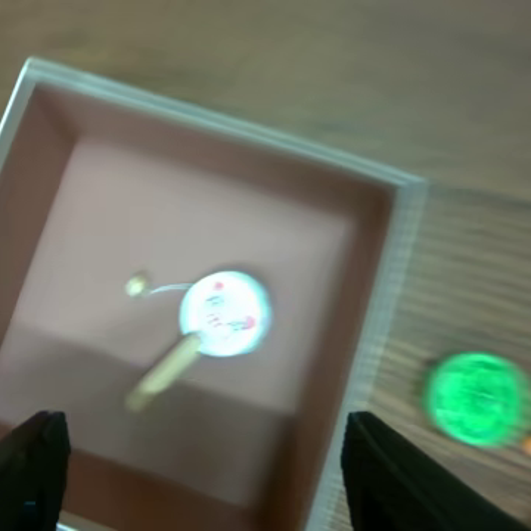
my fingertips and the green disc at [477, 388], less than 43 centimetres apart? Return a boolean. true
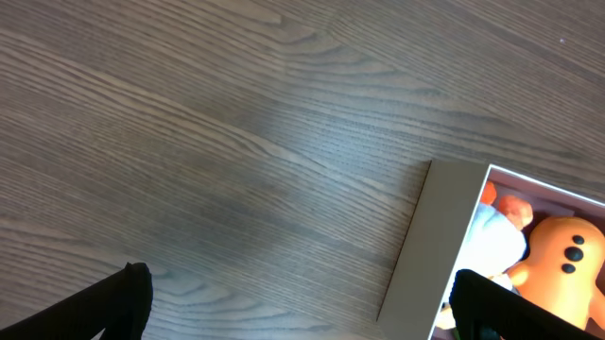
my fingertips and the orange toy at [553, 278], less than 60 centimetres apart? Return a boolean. true
